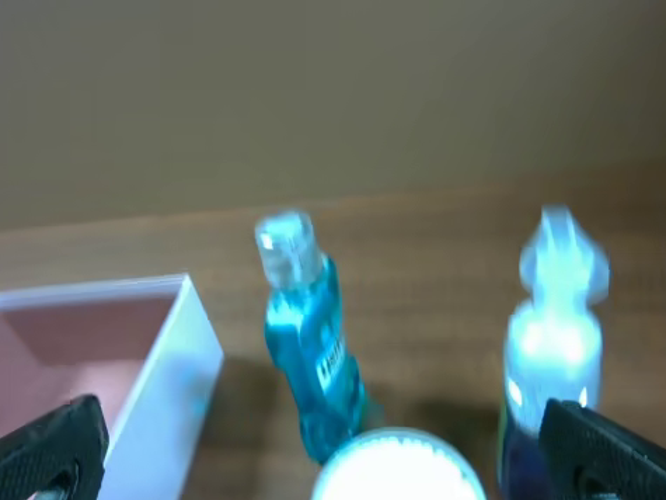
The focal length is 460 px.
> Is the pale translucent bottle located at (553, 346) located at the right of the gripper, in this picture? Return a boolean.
True
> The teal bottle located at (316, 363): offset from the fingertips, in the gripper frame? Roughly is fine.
Left 1 cm, down 9 cm and forward 14 cm.
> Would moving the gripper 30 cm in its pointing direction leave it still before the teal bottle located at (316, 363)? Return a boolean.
False
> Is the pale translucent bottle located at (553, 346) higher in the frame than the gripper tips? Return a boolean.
True.
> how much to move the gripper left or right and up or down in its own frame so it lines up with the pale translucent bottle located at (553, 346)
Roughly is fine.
Right 9 cm and down 5 cm.
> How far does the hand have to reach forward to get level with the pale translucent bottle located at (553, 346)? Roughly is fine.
Around 9 cm.
